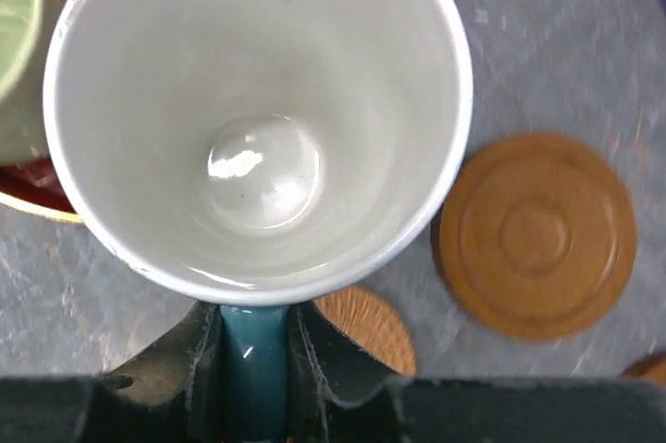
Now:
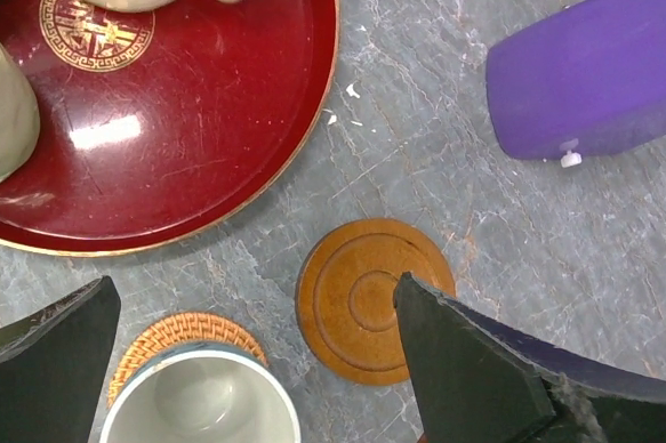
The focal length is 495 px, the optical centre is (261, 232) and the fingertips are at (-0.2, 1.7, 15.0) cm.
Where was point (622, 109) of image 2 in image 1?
out of view
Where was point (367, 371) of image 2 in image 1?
[531, 323]
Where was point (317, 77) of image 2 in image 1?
out of view
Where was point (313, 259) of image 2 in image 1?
[451, 197]
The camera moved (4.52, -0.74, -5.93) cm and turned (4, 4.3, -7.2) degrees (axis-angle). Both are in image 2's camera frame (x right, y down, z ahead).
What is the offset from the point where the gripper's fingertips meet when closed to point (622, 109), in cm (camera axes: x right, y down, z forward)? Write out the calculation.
In image 1: out of view, so can't triangulate
Depth by eye ≈ 27.5 cm
Right of the camera ≈ 20.3 cm
Down from the camera ≈ -6.9 cm
From the fingertips = (right, down, depth) − fingertips = (20.3, -6.9, 27.5) − (-0.2, 1.7, 15.0) = (20.5, -8.6, 12.5) cm
If I closed now, would that point be between the fingertips? no
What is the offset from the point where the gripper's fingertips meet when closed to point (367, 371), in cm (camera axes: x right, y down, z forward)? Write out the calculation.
In image 1: (531, 323)
Lens distortion: small
Without the rotation = (531, 323) rotated by (-4, -4.3, 7.2) degrees = (474, 386)
Disparity in x = 474 − 367 = 107 px
Pixels from centre = 474 − 261 = 213 px
Depth = (focal length × move right − pixels from centre × move ahead) ÷ disparity = (495 × 4.52 − 213 × (-5.93)) ÷ 107 = (2237.4 − (-1263.09)) ÷ 107 = 3500.49 ÷ 107 = 32.7 cm
Right of the camera = (x − centre x) × depth ÷ focal length = (367 − 261) × 32.7 ÷ 495 = 7.0 cm
Down from the camera = (y − centre y) × depth ÷ focal length = (371 − 232) × 32.7 ÷ 495 = 9.2 cm
From the fingertips = (right, down, depth) − fingertips = (7.0, 9.2, 32.7) − (-0.2, 1.7, 15.0) = (7.2, 7.5, 17.7) cm
If I closed now, would that point be between the fingertips? no
